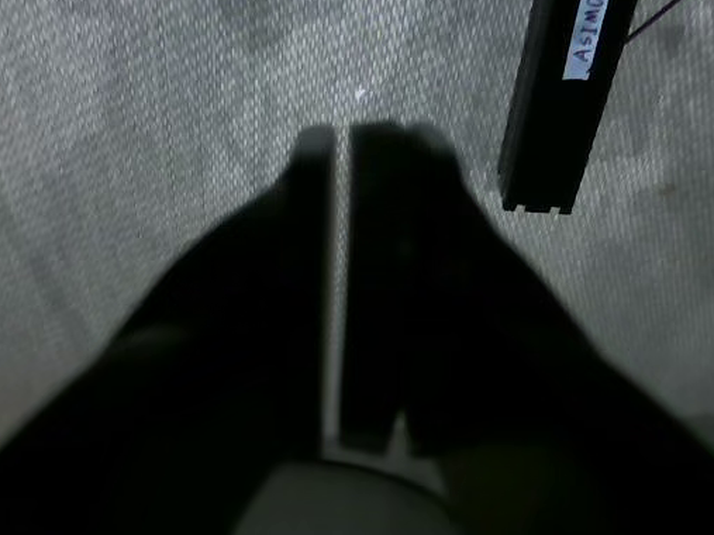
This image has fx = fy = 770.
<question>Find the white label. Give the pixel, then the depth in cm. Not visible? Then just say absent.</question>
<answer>(592, 14), 56 cm</answer>
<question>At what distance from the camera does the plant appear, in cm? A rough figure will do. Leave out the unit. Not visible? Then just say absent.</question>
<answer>absent</answer>
